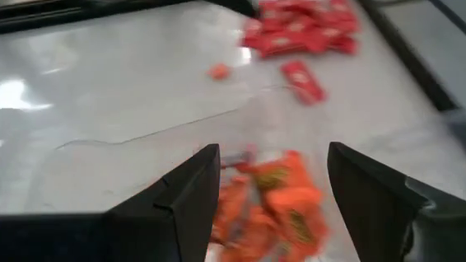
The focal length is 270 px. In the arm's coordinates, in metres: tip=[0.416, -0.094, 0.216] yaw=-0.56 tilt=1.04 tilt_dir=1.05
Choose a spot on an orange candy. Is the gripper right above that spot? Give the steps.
Orange candy: at (268, 200)
Spot straight below the gripper: (275, 253)
Offset right in the picture ≈ -0.004 m
Offset up in the picture ≈ 0.047 m
Picture right, in the arm's axes = (cos(yaw), sin(yaw)) = (cos(-0.56), sin(-0.56)) = (0.847, -0.531)
Picture up, in the arm's axes = (-sin(yaw), cos(yaw)) = (0.531, 0.847)
Move = offset right × picture right + offset up × picture up = -0.004 × (0.847, -0.531) + 0.047 × (0.531, 0.847) = (0.022, 0.042) m
Goal = tip + move = (0.416, -0.094) + (0.022, 0.042) = (0.438, -0.052) m
Distance to move = √(0.022² + 0.042²) = 0.047 m
Lined up (within 0.02 m)? 0.047 ≥ 0.02, so no
